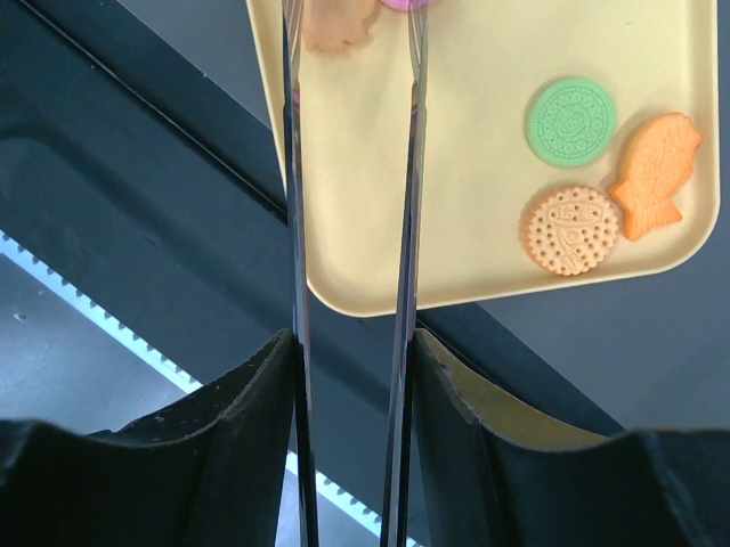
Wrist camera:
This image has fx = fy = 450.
### Facing the same way as the lens, would the yellow tray at x=479, y=47 be off to your right or left?
(A) left (B) right
B

### If you swept your gaze across the photo from one side edge to the other, which edge, left or right, should you start from to reach the yellow tray at x=479, y=47 as late as possible?
(A) left (B) right
A

